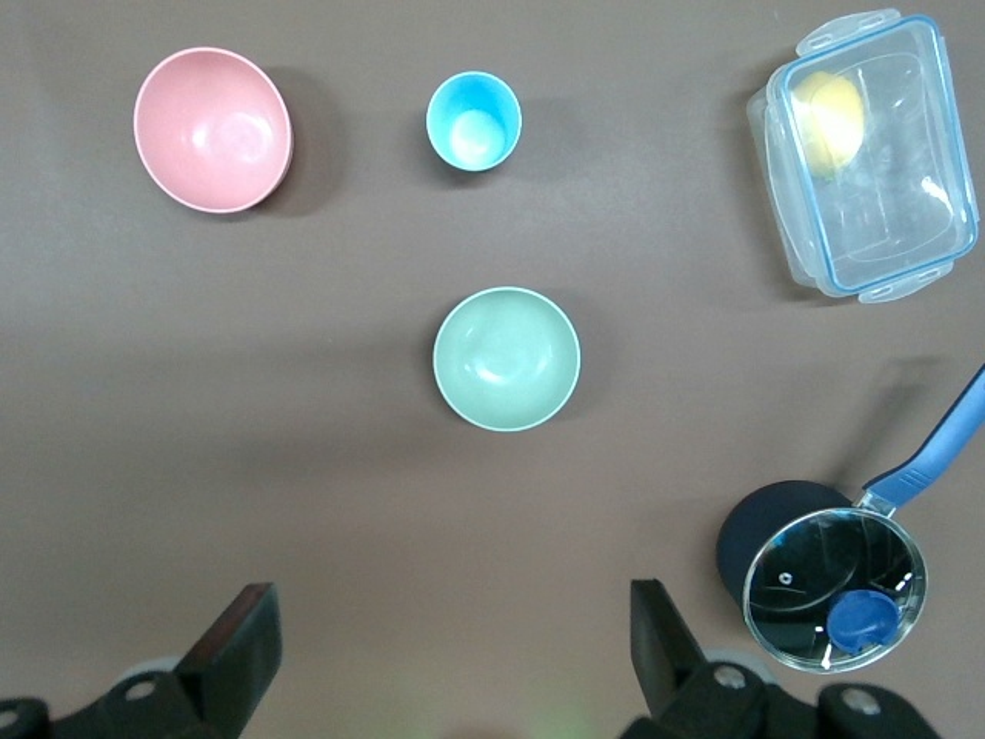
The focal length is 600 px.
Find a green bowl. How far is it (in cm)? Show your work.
Position in the image: (508, 353)
Edges: (434, 358), (579, 358)
Size in the image = 579 - 434 = 145 px
True size ≈ 13.7 cm
Distance = focal length × true size / size in the image = 600 × 13.7 / 145 = 56.7 cm
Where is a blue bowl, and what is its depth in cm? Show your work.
Position in the image: (473, 111)
Edges: (474, 71), (474, 170)
Size in the image = 170 - 71 = 99 px
True size ≈ 8.8 cm
Distance = focal length × true size / size in the image = 600 × 8.8 / 99 = 53.3 cm
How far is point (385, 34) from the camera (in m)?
0.537
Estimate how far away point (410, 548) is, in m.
0.641
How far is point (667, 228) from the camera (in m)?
0.571
